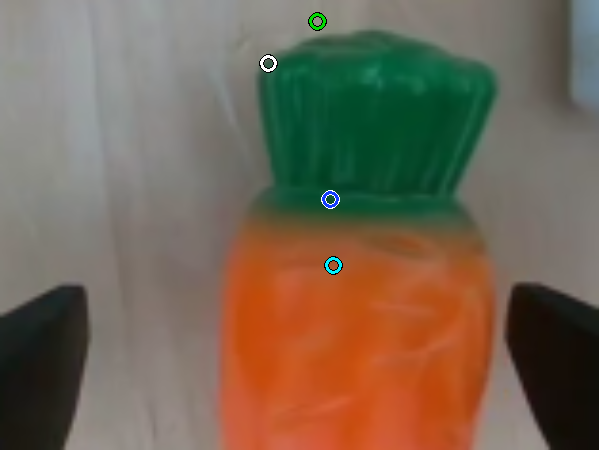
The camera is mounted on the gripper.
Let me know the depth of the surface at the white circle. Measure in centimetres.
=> ~9.2 cm.
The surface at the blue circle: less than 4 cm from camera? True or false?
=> False.
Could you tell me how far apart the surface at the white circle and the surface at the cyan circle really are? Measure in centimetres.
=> ~2.9 cm.
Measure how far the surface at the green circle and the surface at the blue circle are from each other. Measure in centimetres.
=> ~4.0 cm.
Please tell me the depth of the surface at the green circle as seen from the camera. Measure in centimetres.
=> ~11.4 cm.
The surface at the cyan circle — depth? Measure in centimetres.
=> ~8.5 cm.
